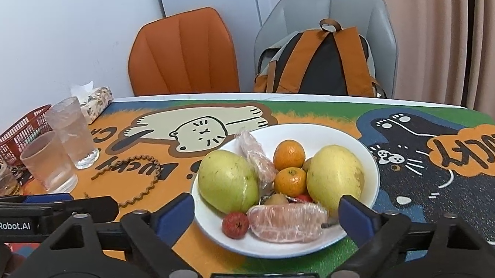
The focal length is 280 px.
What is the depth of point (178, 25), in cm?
112.2
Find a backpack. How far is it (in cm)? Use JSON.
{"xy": [324, 65], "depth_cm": 73.4}
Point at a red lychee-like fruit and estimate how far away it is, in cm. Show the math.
Location: (235, 224)
Opposite edges: (222, 225), (249, 225)
Size in the image = 249 - 222 = 27 px
True size ≈ 2.6 cm
Depth = focal length × true size / size in the image = 280 × 2.6 / 27 = 27.0 cm
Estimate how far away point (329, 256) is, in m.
0.243
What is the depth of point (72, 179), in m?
0.402
